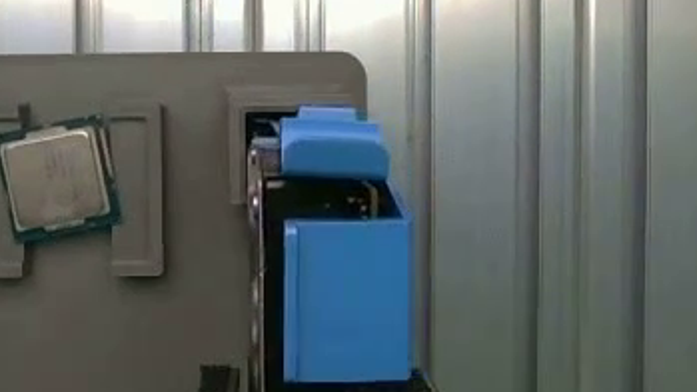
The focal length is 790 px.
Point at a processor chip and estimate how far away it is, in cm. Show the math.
Position in the image: (54, 165)
Endpoints: (48, 126), (69, 232)
Size in pixels = sqrt((69 - 48)^2 + (232 - 126)^2) = 108 px
Real size ≈ 3.6 cm
Distance = focal length * real size / size in pixels = 790 * 3.6 / 108 = 26.3 cm
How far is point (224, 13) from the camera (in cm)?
28.5
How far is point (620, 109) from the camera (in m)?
0.289
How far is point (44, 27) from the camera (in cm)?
28.3
